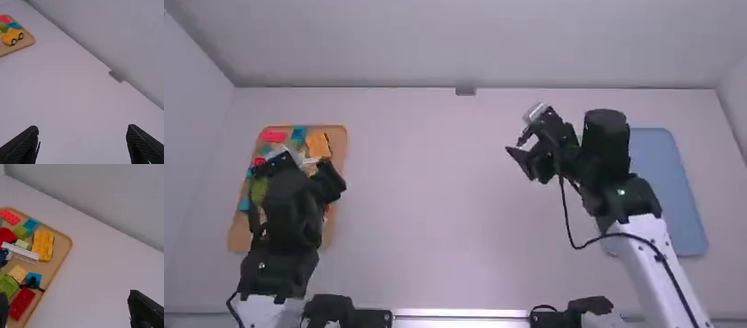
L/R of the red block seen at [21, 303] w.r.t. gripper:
Left
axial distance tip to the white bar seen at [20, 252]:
10.2 inches
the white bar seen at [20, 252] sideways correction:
Left by 4.7 inches
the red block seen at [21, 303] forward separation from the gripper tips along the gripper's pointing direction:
6.5 inches
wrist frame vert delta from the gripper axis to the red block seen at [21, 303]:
Down by 7.2 inches
